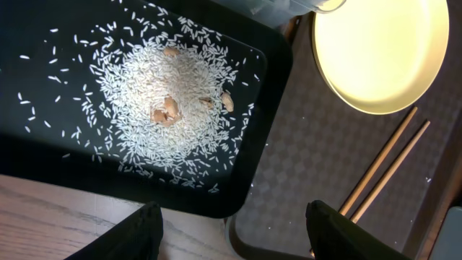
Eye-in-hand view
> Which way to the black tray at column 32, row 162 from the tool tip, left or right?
left
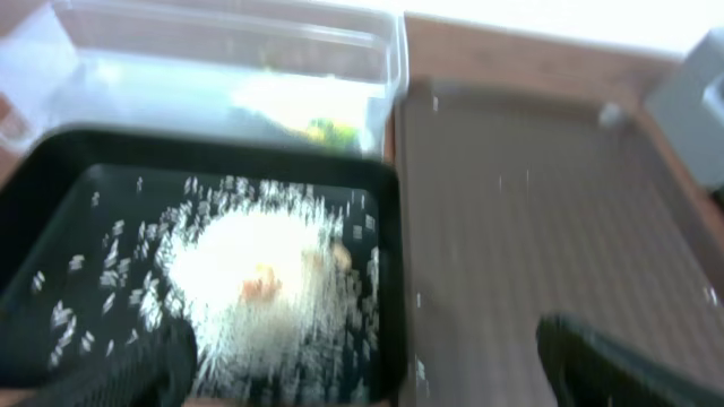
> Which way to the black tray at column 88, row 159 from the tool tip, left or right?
left
